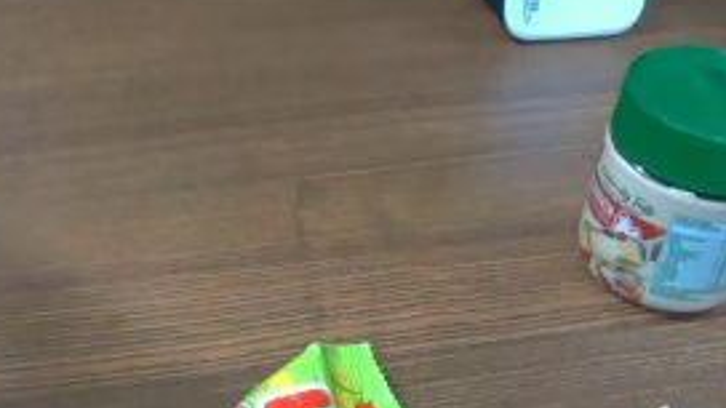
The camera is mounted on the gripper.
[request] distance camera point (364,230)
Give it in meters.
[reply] 0.367 m.
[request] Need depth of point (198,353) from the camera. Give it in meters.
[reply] 0.312 m.
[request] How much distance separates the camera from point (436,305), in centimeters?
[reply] 33.6 cm.
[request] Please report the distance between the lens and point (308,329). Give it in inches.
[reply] 12.8 in.
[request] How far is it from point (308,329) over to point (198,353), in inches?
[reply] 1.6 in.
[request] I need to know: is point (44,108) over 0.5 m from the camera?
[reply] No.
